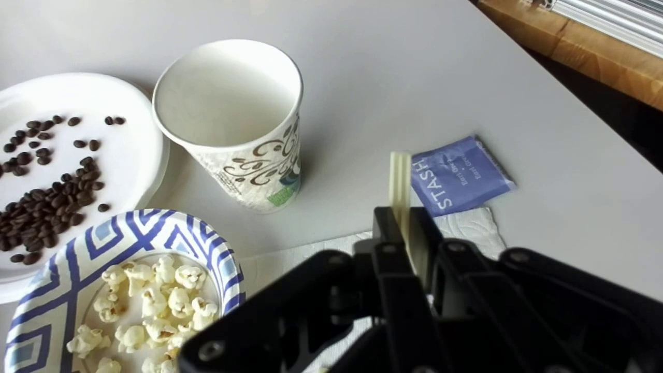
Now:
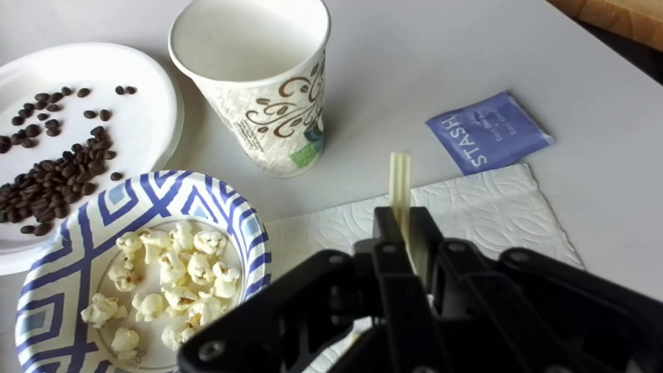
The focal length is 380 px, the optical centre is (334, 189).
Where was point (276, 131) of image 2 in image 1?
[253, 181]
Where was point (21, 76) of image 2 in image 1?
[13, 104]
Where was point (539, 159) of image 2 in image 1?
[500, 204]
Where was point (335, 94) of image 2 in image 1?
[312, 134]
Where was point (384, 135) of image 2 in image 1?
[358, 175]
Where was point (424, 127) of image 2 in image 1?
hidden
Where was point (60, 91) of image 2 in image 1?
[51, 119]
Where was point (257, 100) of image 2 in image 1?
[233, 159]
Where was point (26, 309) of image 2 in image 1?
[15, 341]
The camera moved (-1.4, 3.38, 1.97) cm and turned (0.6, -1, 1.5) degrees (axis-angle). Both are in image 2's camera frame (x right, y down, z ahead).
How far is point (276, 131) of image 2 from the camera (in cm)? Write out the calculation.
In image 1: (253, 181)
Lens distortion: small
Corrected for the turn = (253, 181) rotated by (-0.6, 1, -1.5) degrees = (260, 187)
Shift in y = 187 − 131 = 56 px
Pixels from centre = 187 − 189 = -2 px
Depth = (focal length × move down − pixels from centre × move ahead) ÷ shift = (380 × 3.38 − (-2) × 1.97) ÷ 56 = (1284.4 − (-3.94)) ÷ 56 = 1288.34 ÷ 56 = 23.0 cm
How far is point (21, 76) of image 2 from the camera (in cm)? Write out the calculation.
In image 1: (13, 104)
Lens distortion: small
Corrected for the turn = (13, 104) rotated by (-0.6, 1, -1.5) degrees = (23, 118)
Shift in y = 118 − 76 = 42 px
Pixels from centre = 118 − 189 = -71 px
Depth = (focal length × move down − pixels from centre × move ahead) ÷ shift = (380 × 3.38 − (-71) × 1.97) ÷ 42 = (1284.4 − (-139.87)) ÷ 42 = 1424.27 ÷ 42 = 33.9 cm
